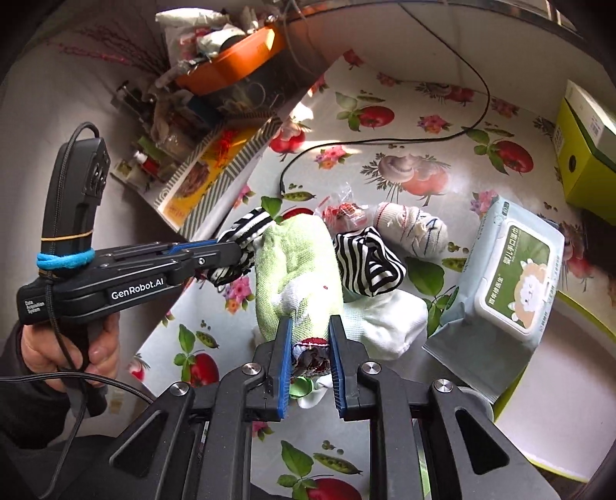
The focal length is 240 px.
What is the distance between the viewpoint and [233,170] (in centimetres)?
43.5

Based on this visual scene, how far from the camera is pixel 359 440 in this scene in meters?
0.189

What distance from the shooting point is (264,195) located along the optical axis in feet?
1.243

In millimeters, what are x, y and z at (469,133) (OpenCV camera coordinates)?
(254, -201, 266)

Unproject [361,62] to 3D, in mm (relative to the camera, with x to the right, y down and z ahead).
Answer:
(114, -420, 361)

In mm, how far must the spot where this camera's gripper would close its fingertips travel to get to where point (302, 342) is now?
23

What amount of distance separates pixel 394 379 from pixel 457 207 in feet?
0.822

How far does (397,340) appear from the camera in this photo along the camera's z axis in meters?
0.181

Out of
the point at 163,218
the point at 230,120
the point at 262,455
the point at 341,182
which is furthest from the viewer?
the point at 230,120

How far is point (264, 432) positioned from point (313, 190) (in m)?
0.337

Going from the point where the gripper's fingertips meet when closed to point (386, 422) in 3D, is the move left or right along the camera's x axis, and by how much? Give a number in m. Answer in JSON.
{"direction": "right", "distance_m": 0.020}

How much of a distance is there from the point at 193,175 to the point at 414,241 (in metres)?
0.551

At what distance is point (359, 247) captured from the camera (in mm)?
218

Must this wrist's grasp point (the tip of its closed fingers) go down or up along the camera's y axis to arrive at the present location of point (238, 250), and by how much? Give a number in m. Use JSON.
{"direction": "up", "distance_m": 0.045}

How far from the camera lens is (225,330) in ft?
1.020

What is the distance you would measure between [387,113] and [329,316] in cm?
39.1

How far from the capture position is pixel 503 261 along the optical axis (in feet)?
0.466

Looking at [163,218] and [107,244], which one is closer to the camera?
[163,218]

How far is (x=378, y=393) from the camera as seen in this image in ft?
0.208

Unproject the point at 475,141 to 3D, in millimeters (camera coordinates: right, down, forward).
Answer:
(254, -182, 257)

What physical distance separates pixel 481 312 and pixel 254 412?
166mm

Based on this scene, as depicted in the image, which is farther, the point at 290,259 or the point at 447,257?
the point at 447,257

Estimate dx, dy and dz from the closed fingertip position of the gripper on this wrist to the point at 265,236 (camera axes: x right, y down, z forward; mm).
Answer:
(-31, -54, 38)

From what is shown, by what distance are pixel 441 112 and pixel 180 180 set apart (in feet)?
2.065

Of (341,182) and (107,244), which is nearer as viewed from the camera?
(341,182)

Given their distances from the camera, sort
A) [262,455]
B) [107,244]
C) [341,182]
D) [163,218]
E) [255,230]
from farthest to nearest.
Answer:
[107,244], [163,218], [341,182], [262,455], [255,230]

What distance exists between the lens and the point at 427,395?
6.3 cm
